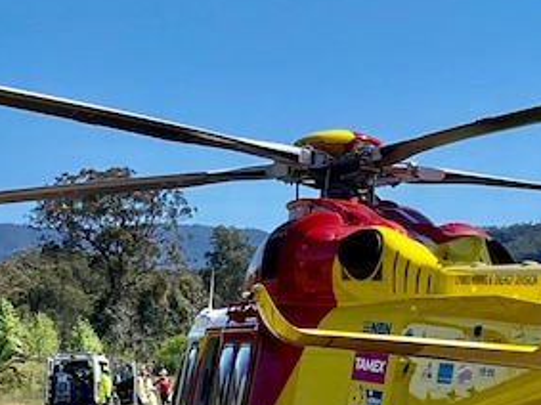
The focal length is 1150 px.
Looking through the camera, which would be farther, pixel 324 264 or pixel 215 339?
pixel 215 339

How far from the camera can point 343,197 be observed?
11.4 m

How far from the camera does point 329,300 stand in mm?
9935

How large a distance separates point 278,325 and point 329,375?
303cm

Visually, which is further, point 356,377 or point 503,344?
point 356,377

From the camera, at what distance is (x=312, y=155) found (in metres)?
11.3

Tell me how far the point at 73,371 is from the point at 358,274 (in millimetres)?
38713

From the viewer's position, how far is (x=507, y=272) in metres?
8.56

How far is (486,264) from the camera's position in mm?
9668

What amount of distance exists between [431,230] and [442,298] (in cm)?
223

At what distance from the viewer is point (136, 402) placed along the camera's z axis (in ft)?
179

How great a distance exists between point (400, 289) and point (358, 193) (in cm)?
225

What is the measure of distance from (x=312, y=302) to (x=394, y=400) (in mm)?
1391

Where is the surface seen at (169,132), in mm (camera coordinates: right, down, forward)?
(-877, -607, 10083)

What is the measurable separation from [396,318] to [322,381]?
3.72ft

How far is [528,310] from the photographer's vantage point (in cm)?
754

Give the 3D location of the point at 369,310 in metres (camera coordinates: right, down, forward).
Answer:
(0.82, 0.88, 9.42)

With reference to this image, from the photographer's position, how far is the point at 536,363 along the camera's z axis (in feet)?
23.2

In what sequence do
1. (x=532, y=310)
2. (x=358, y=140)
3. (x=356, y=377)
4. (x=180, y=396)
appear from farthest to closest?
(x=180, y=396) > (x=358, y=140) > (x=356, y=377) > (x=532, y=310)

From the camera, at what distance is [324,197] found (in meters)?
11.3

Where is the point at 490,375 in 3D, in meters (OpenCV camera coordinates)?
(1.55, 1.22, 8.09)

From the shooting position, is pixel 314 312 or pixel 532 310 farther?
pixel 314 312

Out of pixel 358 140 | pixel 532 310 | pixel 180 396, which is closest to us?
pixel 532 310
